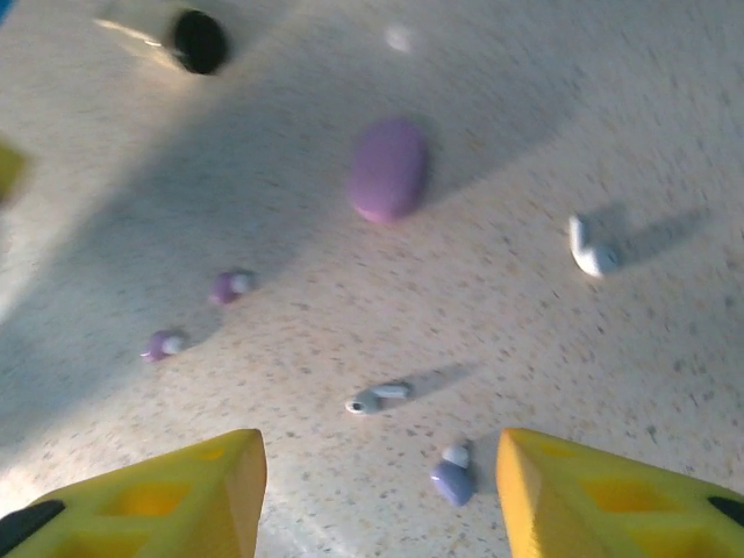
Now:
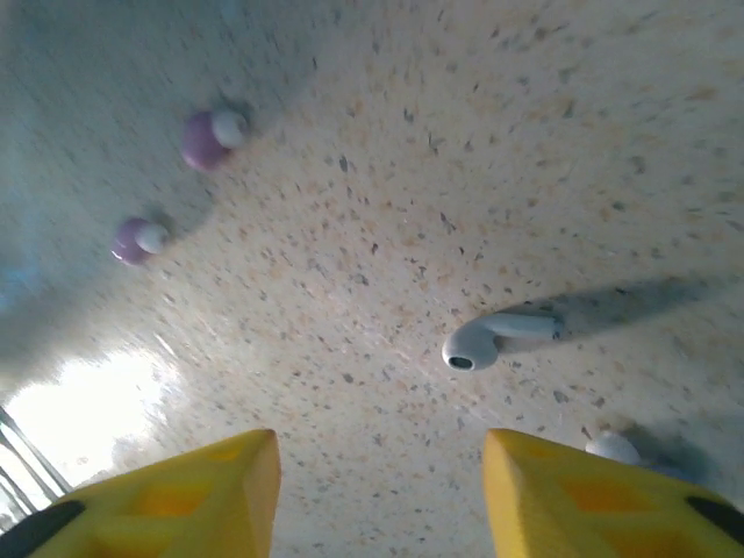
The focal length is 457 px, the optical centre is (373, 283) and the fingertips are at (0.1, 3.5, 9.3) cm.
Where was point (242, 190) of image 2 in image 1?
[240, 318]
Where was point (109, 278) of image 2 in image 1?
[124, 375]
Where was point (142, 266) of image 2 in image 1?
[155, 365]
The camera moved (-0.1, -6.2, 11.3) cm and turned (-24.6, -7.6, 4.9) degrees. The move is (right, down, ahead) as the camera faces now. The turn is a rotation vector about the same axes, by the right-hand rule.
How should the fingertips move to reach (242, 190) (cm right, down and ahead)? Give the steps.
In image 1: (240, 318)
Lens distortion: small
Corrected for the turn = (240, 318) rotated by (24.6, 7.6, -4.9) degrees = (294, 126)
Disparity in y = 126 - 190 = -64 px
Pixels from centre = 126 - 283 = -157 px
Depth = (focal length * move down - pixels from centre * move ahead) / disparity = (457 * (-6.2) - (-157) * 11.3) / (-64) = (-2833.4 - (-1774.1)) / (-64) = -1059.3 / (-64) = 16.6 cm
Right of the camera = (x - centre x) * depth / focal length = (242 - 373) * 16.6 / 457 = -4.8 cm
Down from the camera = (y - centre y) * depth / focal length = (190 - 283) * 16.6 / 457 = -3.4 cm
Offset = (right, down, depth) - fingertips = (-4.8, -3.4, 16.6) - (0.1, 3.5, 9.3) = (-4.9, -6.9, 7.3) cm
Would closing now pinch that exact spot? no
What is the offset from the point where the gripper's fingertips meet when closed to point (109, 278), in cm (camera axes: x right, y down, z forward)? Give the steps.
In image 1: (124, 375)
Lens distortion: small
Corrected for the turn = (124, 375) rotated by (24.6, 7.6, -4.9) degrees = (198, 194)
Disparity in x = 198 - 109 = 89 px
Pixels from centre = 198 - 373 = -175 px
Depth = (focal length * move right - pixels from centre * move ahead) / disparity = (457 * (-0.1) - (-175) * 11.3) / 89 = (-45.7 - (-1977.5)) / 89 = 1931.8 / 89 = 21.7 cm
Right of the camera ≈ -12.7 cm
Down from the camera ≈ -0.3 cm
Offset = (right, down, depth) - fingertips = (-12.7, -0.3, 21.7) - (0.1, 3.5, 9.3) = (-12.8, -3.8, 12.4) cm
Would closing now pinch that exact spot? no
